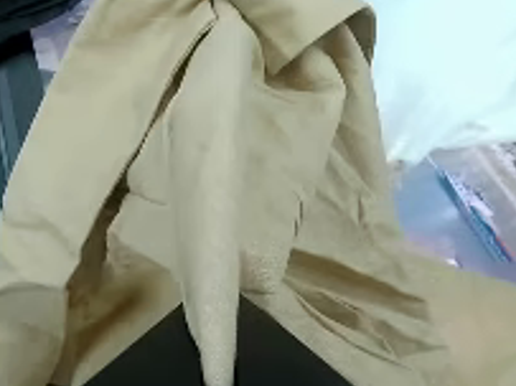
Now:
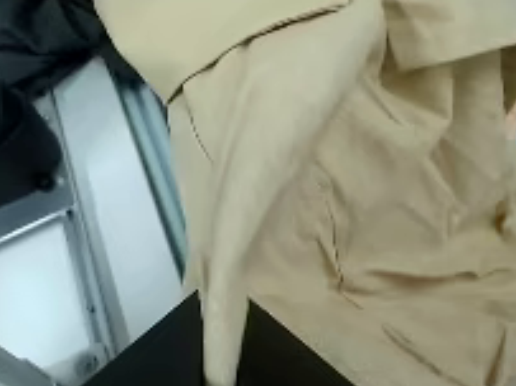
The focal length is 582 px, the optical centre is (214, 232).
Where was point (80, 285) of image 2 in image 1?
out of view
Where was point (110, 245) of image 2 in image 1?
out of view
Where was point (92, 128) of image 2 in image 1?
out of view
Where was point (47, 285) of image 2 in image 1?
out of view
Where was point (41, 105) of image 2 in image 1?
out of view
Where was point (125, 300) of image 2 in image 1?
out of view
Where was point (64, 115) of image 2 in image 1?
out of view
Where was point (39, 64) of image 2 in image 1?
out of view
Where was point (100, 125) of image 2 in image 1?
out of view
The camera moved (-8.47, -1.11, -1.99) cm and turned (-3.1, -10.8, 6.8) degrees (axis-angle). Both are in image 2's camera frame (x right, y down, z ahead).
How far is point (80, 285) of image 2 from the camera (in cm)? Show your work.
Same point in image 1: out of view, so can't triangulate
Depth by eye: about 58.6 cm
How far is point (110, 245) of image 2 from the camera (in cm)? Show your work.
Same point in image 1: out of view, so can't triangulate
Depth by eye: about 60.5 cm
